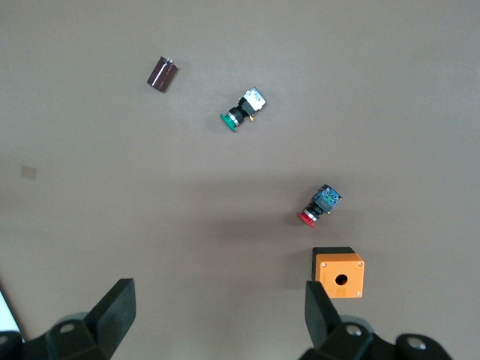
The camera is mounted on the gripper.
how much sideways and how much vertical for the gripper to target the glossy maroon capacitor
Roughly is fine. Write numbers in words.
Left five inches; up eight inches
Tell me how much farther the gripper must advance to line up with the glossy maroon capacitor. Roughly is fine. Write numbers in words.
Fourteen inches
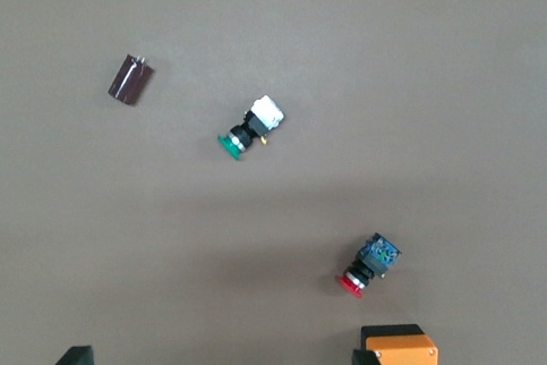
how much sideways and how much vertical for the gripper to target the glossy maroon capacitor
Roughly is fine. Write numbers in words.
Left five inches; up six inches
Tell me how much farther the gripper must advance to line up with the glossy maroon capacitor. Roughly is fine. Write numbers in words.
Fourteen inches
